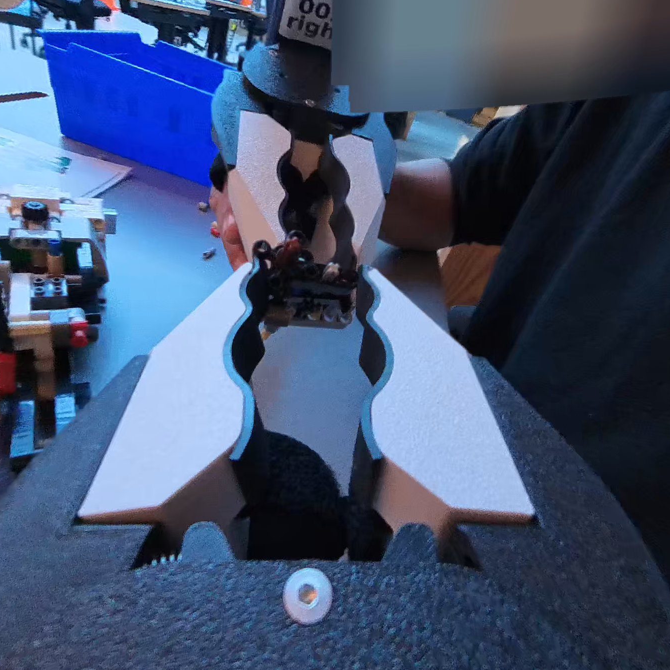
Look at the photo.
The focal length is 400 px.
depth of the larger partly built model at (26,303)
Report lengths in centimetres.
About 19.2 centimetres.

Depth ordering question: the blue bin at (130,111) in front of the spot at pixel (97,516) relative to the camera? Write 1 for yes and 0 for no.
0

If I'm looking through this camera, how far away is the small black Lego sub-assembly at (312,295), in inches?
5.4 inches from the camera.

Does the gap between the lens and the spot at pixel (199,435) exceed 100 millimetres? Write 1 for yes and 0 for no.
0

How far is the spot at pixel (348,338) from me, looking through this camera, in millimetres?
Its depth is about 340 millimetres.

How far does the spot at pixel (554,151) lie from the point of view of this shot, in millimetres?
That's 339 millimetres.

